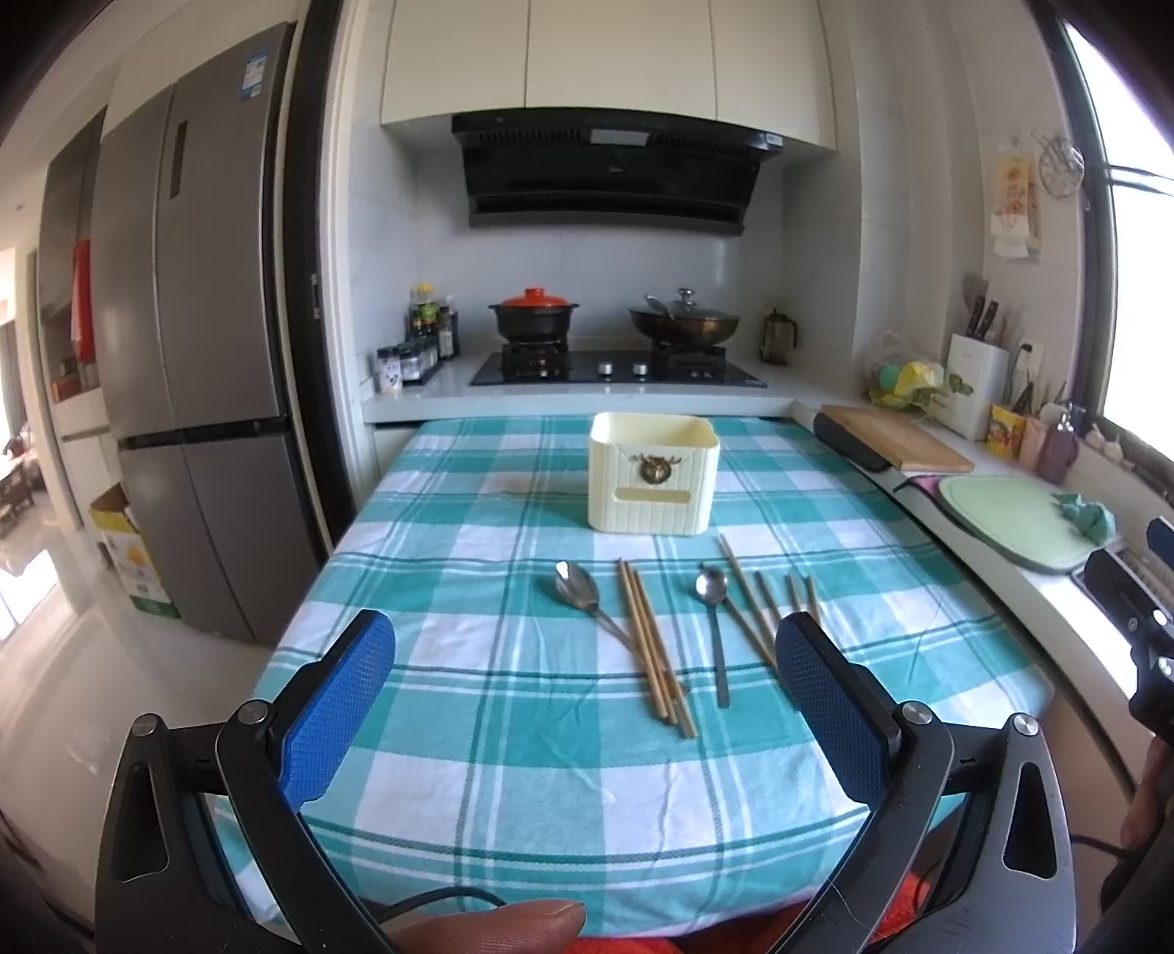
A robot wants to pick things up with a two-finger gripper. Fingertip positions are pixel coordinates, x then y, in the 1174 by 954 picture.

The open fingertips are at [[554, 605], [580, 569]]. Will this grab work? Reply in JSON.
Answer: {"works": true}

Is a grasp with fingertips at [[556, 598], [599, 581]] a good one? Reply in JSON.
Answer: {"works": true}

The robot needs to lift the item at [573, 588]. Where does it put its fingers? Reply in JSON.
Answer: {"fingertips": [[545, 595], [607, 582]]}

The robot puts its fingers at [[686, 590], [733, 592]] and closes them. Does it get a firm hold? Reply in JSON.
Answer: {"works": true}

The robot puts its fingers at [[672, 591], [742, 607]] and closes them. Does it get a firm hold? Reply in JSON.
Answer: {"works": false, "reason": "slips"}

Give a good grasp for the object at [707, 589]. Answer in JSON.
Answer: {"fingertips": [[688, 587], [732, 591]]}

